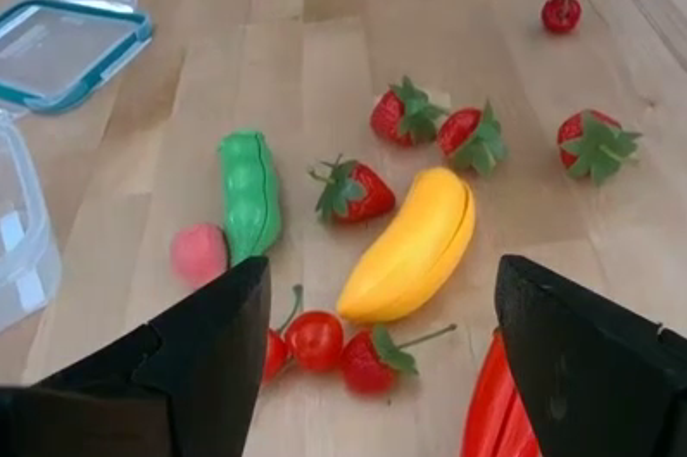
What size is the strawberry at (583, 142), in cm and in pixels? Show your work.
Actual size ≈ 3.4 cm
Endpoints: (560, 129), (622, 164)
Size in the image = √((622 − 560)² + (164 − 129)²) = 71 px
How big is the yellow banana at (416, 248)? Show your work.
Actual size ≈ 8.1 cm
Endpoints: (368, 321), (463, 181)
Size in the image = √((463 − 368)² + (321 − 181)²) = 169 px
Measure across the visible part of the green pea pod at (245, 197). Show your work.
Actual size ≈ 2.8 cm
Endpoints: (225, 199), (279, 194)
Size in the image = √((279 − 225)² + (199 − 194)²) = 54 px
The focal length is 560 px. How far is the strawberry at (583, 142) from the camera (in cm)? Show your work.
Distance = focal length × actual size ÷ size in the image = 560 × 3.4 ÷ 71 = 26.8 cm
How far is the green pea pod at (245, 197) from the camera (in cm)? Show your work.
Distance = focal length × actual size ÷ size in the image = 560 × 2.8 ÷ 54 = 29.0 cm
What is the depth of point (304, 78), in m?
0.388
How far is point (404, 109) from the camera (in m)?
0.313
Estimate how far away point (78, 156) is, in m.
0.373
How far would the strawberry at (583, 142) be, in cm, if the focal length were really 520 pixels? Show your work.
Distance = focal length × actual size ÷ size in the image = 520 × 3.4 ÷ 71 = 24.9 cm
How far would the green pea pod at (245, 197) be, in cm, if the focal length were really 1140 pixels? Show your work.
Distance = focal length × actual size ÷ size in the image = 1140 × 2.8 ÷ 54 = 59.1 cm
